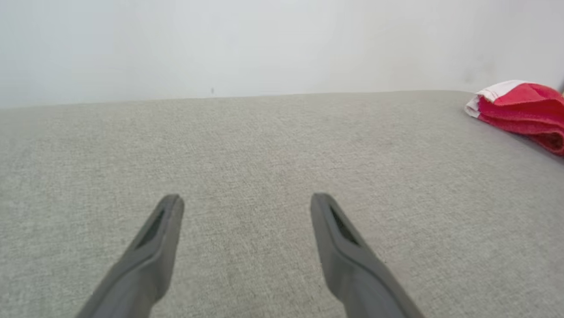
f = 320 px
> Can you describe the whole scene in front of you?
My two dark gripper fingers reach in from the bottom of the view over a mostly empty grey surface. A red and white piece of fabric lies at the far right, partly cut off by the edge of the view. A plain pale wall fills the background.
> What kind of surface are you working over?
A grey, fabric-like surface
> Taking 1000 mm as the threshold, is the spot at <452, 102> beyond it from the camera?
no
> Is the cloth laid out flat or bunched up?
It is bunched up.
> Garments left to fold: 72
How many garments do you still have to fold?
72 garments
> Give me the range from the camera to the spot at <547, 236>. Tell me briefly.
I'd estimate 247 mm.
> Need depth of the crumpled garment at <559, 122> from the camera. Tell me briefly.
Its depth is about 368 mm.
